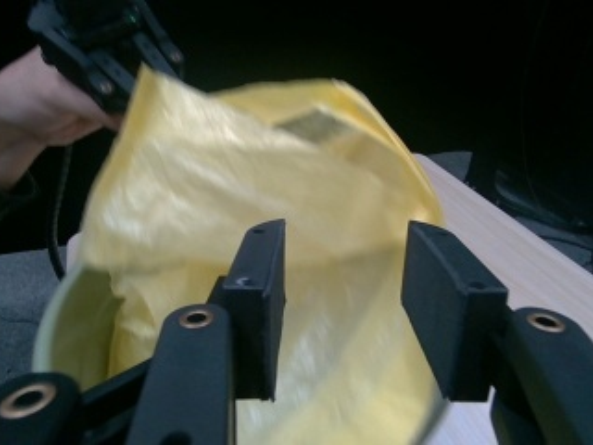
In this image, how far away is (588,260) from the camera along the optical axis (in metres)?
1.47

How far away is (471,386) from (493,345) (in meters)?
0.01

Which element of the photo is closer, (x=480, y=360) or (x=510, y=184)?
(x=480, y=360)

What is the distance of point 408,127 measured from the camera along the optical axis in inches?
58.87

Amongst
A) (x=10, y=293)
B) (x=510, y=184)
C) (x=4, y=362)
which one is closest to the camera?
(x=4, y=362)

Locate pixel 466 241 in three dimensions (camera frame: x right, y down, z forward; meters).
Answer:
(0.231, 0.027, 0.542)

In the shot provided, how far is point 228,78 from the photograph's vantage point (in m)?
1.13

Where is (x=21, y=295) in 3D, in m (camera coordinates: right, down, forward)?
(-0.920, 0.245, 1.359)

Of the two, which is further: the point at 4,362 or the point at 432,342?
the point at 4,362

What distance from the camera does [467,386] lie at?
0.08 meters

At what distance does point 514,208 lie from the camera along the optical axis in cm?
164.1

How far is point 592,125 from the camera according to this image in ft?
4.45

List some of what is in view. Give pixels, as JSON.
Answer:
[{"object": "bag", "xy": [284, 214]}]

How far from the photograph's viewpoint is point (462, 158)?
1.70m

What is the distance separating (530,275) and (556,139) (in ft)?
4.07

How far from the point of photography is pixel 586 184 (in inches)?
57.34

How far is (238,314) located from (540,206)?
5.999ft

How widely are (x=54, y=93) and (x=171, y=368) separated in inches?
10.96
